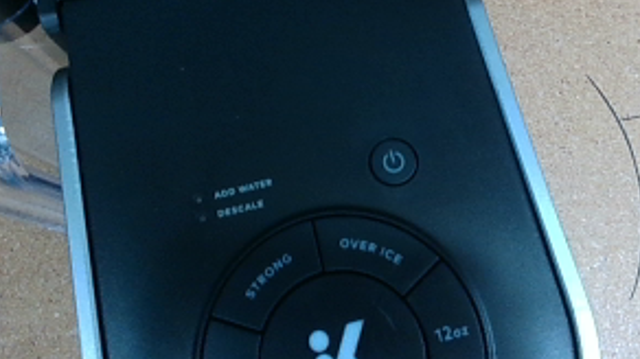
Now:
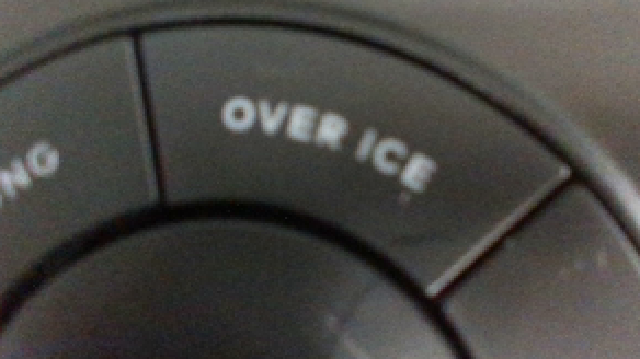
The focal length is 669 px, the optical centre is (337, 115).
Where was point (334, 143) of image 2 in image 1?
[373, 251]
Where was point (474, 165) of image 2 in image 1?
[413, 256]
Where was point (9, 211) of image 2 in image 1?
[276, 275]
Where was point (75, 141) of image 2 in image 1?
[295, 252]
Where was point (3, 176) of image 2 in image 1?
[274, 264]
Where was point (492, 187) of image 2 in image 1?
[418, 263]
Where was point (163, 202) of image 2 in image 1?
[323, 271]
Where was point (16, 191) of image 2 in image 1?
[278, 268]
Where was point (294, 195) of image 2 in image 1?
[362, 267]
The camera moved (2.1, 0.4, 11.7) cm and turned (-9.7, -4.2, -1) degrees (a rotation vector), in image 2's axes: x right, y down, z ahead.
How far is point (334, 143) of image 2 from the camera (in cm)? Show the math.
Same point in image 1: (373, 251)
Lens distortion: small
With the camera's turn undone = (373, 251) rotated by (9.7, 4.2, 1) degrees = (420, 137)
Parallax in x = 420 - 334 = 86 px
Pixels from centre = 420 - 337 = 83 px
Depth = (focal length * move right - pixels from centre * move ahead) / parallax = (669 * 2.1 - 83 * 11.7) / 86 = (1404.9 - 971.1) / 86 = 433.8 / 86 = 5.0 cm
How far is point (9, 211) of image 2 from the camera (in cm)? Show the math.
Same point in image 1: (276, 275)
Lens distortion: small
With the camera's turn undone = (276, 275) rotated by (9.7, 4.2, 1) degrees = (325, 158)
Parallax in x = 325 - 9 = 316 px
Pixels from centre = 325 - 337 = -12 px
Depth = (focal length * move right - pixels from centre * move ahead) / parallax = (669 * 2.1 - (-12) * 11.7) / 316 = (1404.9 - (-140.4)) / 316 = 1545.3 / 316 = 4.9 cm
